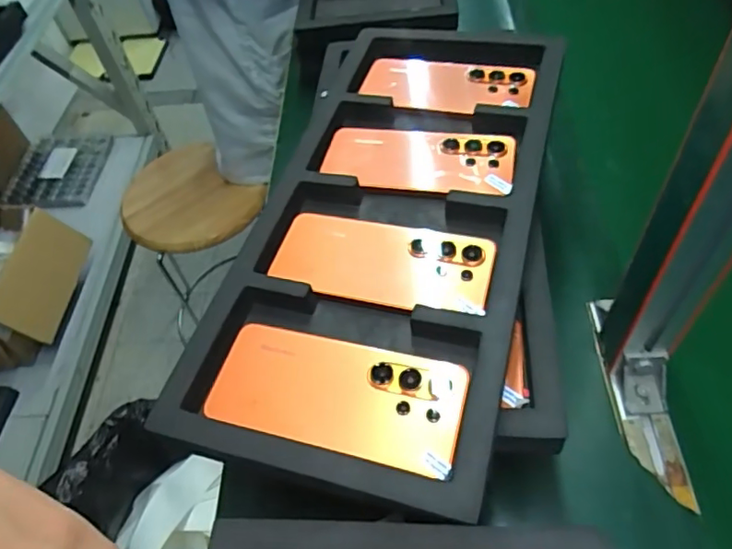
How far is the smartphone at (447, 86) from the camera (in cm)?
57.9
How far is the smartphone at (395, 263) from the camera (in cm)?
44.4
